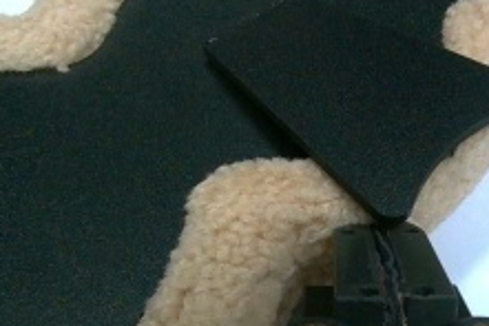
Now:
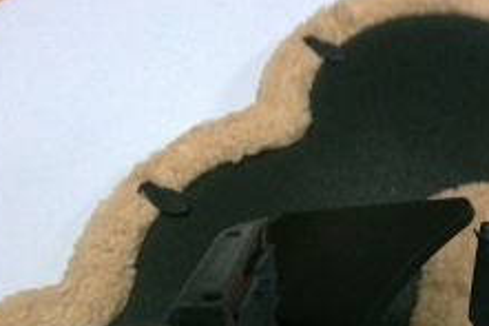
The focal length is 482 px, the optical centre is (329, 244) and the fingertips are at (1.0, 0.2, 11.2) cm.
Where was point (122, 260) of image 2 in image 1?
[101, 2]
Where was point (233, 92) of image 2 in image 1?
out of view
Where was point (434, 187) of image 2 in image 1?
out of view
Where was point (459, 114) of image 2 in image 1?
out of view
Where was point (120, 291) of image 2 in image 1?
[94, 31]
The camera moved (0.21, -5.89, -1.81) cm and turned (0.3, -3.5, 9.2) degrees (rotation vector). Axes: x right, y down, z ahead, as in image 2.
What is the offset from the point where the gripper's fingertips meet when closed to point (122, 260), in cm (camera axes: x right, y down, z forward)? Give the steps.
In image 1: (101, 2)
Lens distortion: small
Without the rotation = (101, 2) rotated by (-0.3, 3.5, -9.2) degrees = (102, 48)
Parallax in y = 48 − 260 = -212 px
Pixels from centre = 48 − 244 = -196 px
Depth = (focal length × move down − pixels from centre × move ahead) / parallax = (482 × (-5.89) − (-196) × (-1.81)) / (-212) = (-2838.98 − 354.76) / (-212) = -3193.74 / (-212) = 15.1 cm
Right of the camera = (x − centre x) × depth / focal length = (122 − 329) × 15.1 / 482 = -6.5 cm
Down from the camera = (y − centre y) × depth / focal length = (260 − 244) × 15.1 / 482 = 0.5 cm
Offset = (right, down, depth) − fingertips = (-6.5, 0.5, 15.1) − (1.0, 0.2, 11.2) = (-7.5, 0.3, 3.9) cm
Would closing now pinch that exact spot? no
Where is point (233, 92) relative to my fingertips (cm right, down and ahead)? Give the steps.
In image 1: out of view, so can't triangulate
Depth by eye ≈ 22.5 cm
Right of the camera = (x − centre x) × depth / focal length = (233 − 329) × 22.5 / 482 = -4.5 cm
Down from the camera = (y − centre y) × depth / focal length = (92 − 244) × 22.5 / 482 = -7.1 cm
Offset = (right, down, depth) − fingertips = (-4.5, -7.1, 22.5) − (1.0, 0.2, 11.2) = (-5.5, -7.3, 11.3) cm
Would closing now pinch that exact spot? no
